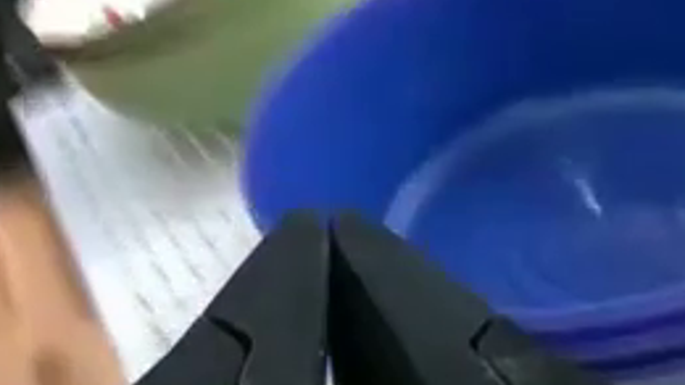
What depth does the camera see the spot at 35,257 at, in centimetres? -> 53.6 centimetres
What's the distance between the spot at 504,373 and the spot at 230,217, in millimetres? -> 190 millimetres
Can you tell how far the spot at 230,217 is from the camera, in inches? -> 9.9 inches
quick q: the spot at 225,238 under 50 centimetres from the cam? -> yes
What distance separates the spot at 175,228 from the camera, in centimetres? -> 25.9 centimetres
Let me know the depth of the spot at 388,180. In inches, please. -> 7.8 inches
